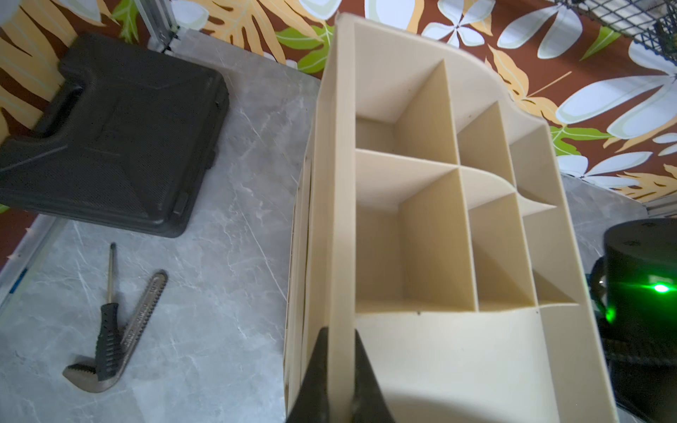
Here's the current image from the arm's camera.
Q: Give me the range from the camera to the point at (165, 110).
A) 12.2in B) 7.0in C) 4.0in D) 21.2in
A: A
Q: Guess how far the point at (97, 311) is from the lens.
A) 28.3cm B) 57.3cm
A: A
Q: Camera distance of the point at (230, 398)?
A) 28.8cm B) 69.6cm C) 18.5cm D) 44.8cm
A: A
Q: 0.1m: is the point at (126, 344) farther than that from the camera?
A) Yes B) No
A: A
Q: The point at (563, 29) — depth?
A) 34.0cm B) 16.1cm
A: A
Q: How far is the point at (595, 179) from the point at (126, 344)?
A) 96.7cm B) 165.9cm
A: A
